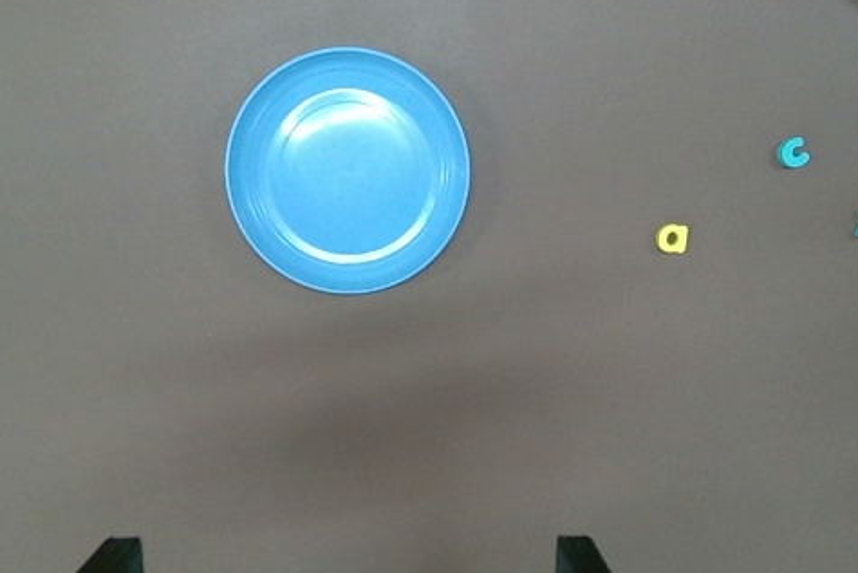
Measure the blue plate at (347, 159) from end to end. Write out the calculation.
Real span ≈ 19.7 cm
Edges: (347, 47), (347, 291)
Span in pixels = 291 - 47 = 244 px
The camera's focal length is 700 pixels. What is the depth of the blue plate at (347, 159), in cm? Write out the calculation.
Distance from the camera = focal length · real span / span in pixels = 700 · 19.7 / 244 = 56.5 cm
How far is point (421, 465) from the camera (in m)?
0.643
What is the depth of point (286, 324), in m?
0.613
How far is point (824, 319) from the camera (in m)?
0.632
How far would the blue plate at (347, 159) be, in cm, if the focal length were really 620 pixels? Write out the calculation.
Distance from the camera = focal length · real span / span in pixels = 620 · 19.7 / 244 = 50.1 cm
